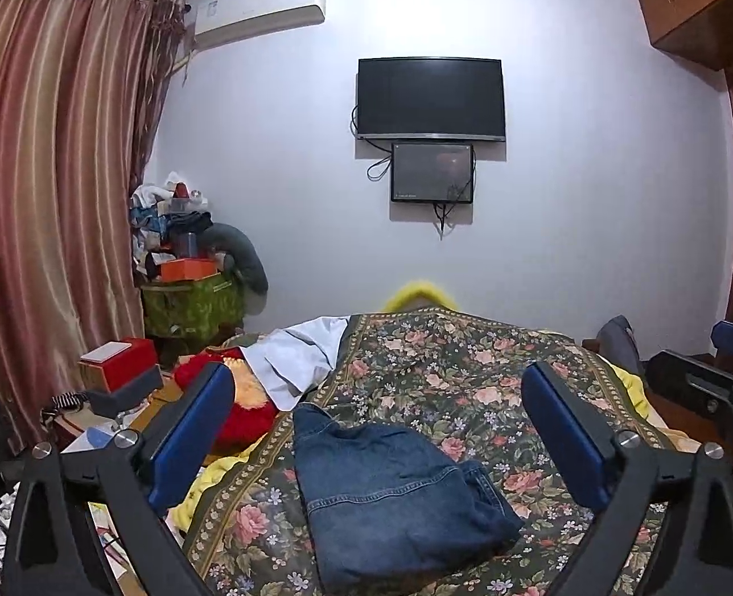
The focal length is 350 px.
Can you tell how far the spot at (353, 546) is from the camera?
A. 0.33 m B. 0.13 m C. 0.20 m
A
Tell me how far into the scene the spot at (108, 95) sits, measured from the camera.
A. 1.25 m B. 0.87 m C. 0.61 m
A
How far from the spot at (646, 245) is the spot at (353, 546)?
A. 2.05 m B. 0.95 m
A
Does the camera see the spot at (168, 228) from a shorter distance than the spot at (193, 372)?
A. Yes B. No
B
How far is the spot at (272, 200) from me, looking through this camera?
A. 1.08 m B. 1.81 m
B
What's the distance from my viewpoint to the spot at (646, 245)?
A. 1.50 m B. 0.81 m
A
